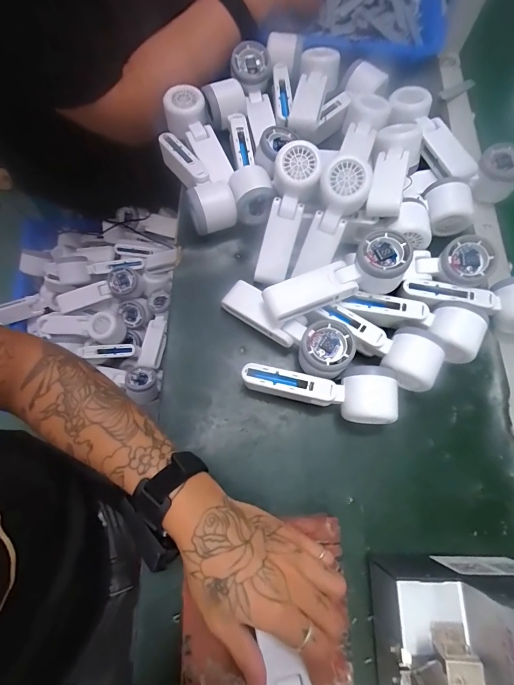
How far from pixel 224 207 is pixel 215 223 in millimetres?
24

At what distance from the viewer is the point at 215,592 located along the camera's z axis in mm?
270

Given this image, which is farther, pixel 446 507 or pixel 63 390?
pixel 446 507

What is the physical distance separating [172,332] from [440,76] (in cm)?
56.8

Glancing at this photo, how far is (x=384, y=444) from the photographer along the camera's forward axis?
40.7 centimetres

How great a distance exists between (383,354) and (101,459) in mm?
307

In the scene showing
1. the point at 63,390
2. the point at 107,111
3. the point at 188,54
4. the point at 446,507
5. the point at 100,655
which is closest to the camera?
the point at 63,390

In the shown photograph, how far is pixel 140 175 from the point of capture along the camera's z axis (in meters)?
0.720

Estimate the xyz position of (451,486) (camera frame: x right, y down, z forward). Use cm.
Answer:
(21.0, 15.6, 38.7)

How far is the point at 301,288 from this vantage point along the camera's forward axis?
1.301ft

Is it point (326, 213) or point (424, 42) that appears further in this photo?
point (424, 42)

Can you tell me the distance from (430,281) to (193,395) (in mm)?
312

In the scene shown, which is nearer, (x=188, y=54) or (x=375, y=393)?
(x=375, y=393)

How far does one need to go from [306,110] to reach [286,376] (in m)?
0.365

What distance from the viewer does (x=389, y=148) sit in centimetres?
45.8

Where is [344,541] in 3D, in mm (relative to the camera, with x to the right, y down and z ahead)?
(90, 205, 367)

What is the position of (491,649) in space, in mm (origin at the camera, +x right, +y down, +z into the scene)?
(173, 227, 265)

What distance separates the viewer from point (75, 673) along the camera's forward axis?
0.419m

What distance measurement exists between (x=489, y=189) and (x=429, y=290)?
19.5 cm

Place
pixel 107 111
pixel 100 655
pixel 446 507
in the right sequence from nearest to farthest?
1. pixel 446 507
2. pixel 100 655
3. pixel 107 111

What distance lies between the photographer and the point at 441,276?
428 millimetres

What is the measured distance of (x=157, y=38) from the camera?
17.82 inches

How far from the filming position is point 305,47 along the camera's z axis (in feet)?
1.715
